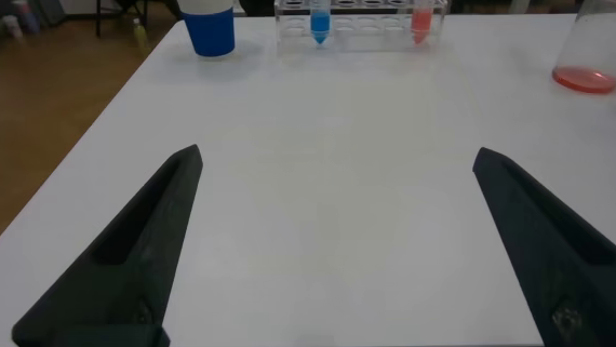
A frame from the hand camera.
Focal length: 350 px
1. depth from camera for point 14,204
The camera is separated from point 14,204 by 129.0 centimetres.
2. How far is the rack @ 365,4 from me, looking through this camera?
The estimated depth of the rack @ 365,4 from the camera is 49.8 centimetres.
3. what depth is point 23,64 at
Point 23,64 lies at roughly 215.6 centimetres from the camera.
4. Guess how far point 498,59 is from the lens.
In camera coordinates, point 498,59 has a depth of 49.3 centimetres.
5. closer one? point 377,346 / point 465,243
Comparing how far point 377,346 and point 465,243 are from the camera, the nearer is point 377,346.
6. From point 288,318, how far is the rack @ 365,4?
The straight-line distance between point 288,318 and the rack @ 365,4 is 44.3 centimetres.
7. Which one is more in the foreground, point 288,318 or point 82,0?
Of point 288,318 and point 82,0, nearest the camera position is point 288,318.
